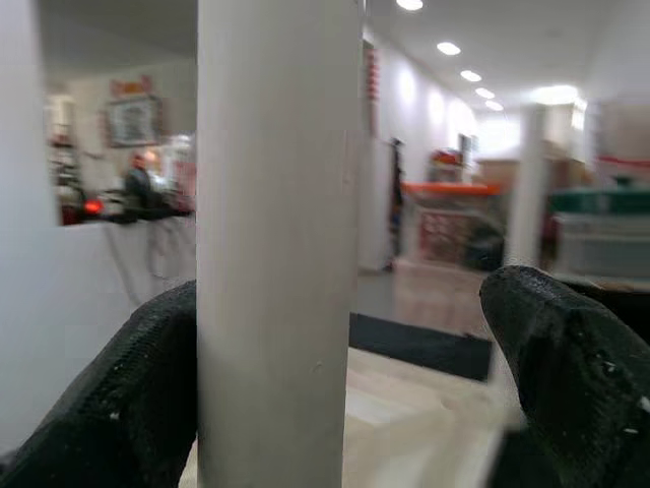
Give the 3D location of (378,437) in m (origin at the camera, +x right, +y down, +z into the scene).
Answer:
(0.057, 0.222, 0.453)

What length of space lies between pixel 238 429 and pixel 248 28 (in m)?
0.068

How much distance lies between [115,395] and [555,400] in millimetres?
70

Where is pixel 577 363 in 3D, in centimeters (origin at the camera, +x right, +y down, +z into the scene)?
(3.9, 2.0, 6.4)

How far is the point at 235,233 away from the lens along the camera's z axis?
0.226 ft

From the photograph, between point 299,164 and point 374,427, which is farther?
point 374,427

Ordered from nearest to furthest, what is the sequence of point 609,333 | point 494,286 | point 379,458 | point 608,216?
point 609,333 → point 494,286 → point 379,458 → point 608,216

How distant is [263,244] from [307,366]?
0.023 metres

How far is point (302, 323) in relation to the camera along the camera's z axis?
7.1cm

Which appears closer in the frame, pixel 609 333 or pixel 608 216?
pixel 609 333

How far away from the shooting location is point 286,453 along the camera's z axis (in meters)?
0.073

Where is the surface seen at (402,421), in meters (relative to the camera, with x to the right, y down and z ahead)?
(0.090, 0.218, 0.486)

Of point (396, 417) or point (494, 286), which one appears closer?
point (494, 286)

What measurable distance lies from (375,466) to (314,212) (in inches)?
16.38

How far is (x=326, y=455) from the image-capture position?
0.254 feet

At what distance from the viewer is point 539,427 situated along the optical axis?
74 millimetres

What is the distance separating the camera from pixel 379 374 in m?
0.589

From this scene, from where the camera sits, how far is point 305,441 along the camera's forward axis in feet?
0.244

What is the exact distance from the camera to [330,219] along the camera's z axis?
0.231ft

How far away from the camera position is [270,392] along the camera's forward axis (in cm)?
7.1

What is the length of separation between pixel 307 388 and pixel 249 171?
0.129 feet

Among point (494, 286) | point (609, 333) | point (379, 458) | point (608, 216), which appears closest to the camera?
point (609, 333)

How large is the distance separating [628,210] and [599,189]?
6.9 cm
